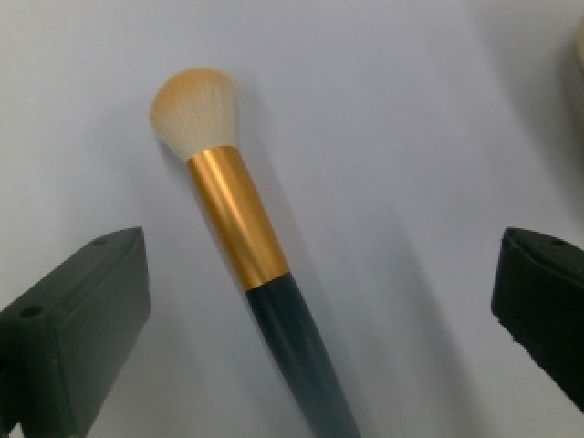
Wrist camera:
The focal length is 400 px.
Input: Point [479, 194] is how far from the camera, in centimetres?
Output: 14.4 centimetres
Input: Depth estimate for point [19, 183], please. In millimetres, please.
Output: 146 millimetres
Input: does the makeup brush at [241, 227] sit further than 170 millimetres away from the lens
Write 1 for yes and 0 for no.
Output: 0
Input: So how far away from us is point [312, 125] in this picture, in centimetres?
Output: 14.8 centimetres
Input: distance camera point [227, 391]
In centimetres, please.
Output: 13.5 centimetres
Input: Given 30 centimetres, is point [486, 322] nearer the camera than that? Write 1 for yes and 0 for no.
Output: 1
